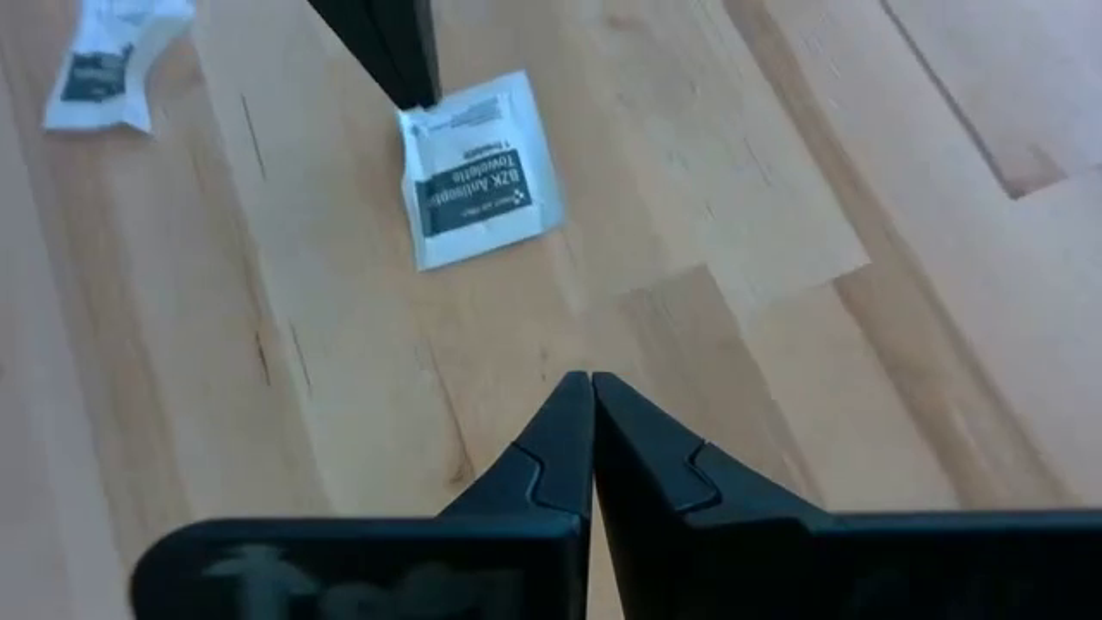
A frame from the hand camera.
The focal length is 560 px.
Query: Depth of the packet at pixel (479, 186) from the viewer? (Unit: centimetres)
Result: 18.2
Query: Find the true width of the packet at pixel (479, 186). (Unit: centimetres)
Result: 5.0
